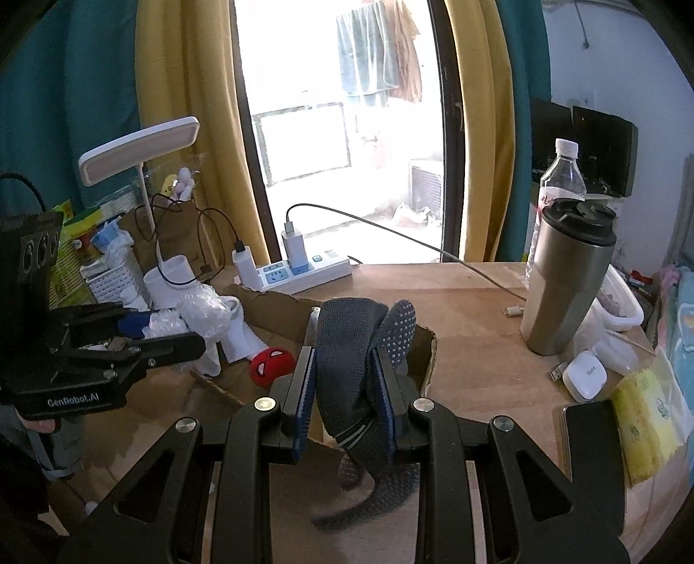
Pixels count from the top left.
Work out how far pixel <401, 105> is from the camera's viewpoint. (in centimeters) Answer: 131.4
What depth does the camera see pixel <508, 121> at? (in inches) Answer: 25.2
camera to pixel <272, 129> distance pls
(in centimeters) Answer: 176.5
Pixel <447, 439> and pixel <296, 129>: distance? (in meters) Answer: 2.161
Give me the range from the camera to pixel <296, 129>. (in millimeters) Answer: 1795
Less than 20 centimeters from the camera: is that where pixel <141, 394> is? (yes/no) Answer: no
